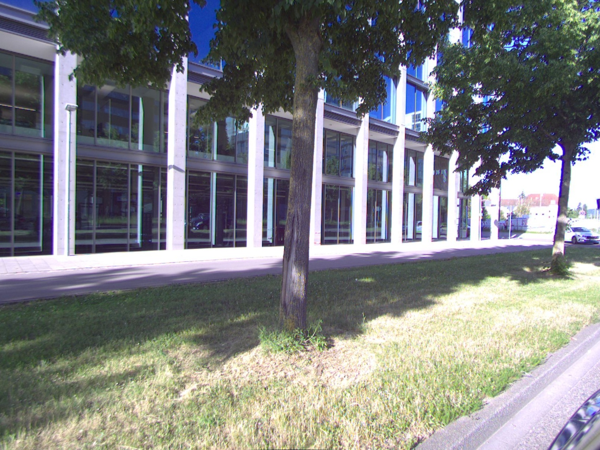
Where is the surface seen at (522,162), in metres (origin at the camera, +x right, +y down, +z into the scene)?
(7.73, -2.09, 13.04)

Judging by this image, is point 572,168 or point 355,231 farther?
point 355,231

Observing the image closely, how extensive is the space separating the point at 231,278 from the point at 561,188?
9.94m

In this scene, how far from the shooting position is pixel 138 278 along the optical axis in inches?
332

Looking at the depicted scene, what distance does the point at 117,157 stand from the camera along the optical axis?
14.5 m

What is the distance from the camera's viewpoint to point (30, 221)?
12.8 m

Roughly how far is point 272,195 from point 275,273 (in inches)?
485

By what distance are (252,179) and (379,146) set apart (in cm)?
3407

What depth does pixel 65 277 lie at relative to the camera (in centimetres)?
822

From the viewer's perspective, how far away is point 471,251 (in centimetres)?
1926

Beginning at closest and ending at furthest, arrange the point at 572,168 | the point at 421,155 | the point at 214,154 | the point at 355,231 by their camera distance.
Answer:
the point at 572,168
the point at 214,154
the point at 355,231
the point at 421,155

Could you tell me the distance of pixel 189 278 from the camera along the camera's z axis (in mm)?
8721

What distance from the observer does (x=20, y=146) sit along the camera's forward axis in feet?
40.8

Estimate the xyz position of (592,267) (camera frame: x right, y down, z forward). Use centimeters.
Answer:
(932, 131, 1204)

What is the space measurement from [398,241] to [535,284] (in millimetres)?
15443

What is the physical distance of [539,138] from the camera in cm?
1149

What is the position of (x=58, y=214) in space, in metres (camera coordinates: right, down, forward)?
(-7.67, -0.32, 11.69)

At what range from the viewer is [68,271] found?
9.03m

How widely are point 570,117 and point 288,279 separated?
9099 millimetres

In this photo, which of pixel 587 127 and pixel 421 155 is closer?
pixel 587 127

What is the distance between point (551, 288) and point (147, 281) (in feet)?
28.3

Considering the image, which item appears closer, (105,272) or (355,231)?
(105,272)

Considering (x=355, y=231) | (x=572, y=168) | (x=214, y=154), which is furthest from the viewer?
(x=355, y=231)
